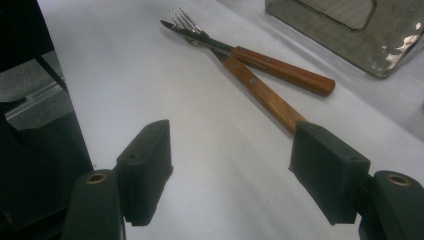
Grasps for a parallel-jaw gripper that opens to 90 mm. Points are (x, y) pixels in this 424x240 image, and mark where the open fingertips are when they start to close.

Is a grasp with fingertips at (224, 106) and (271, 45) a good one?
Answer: Yes

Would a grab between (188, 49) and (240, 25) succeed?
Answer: No

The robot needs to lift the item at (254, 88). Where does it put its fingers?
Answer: [[224, 82], [266, 53]]

